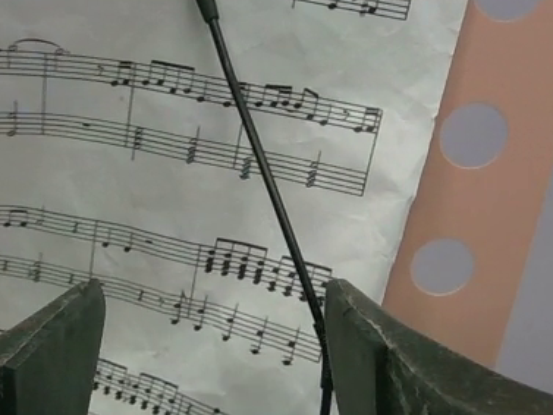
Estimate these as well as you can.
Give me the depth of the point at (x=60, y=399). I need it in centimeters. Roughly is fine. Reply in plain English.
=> Maybe 11 cm.
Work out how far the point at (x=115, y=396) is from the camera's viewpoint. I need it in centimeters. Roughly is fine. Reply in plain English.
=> The depth is 19 cm.
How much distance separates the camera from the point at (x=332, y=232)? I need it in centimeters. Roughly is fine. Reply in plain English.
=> It's about 18 cm away.
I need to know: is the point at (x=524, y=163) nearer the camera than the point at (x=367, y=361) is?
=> nope
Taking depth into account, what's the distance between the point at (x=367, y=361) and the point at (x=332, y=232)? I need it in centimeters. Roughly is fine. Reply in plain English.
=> Roughly 9 cm.
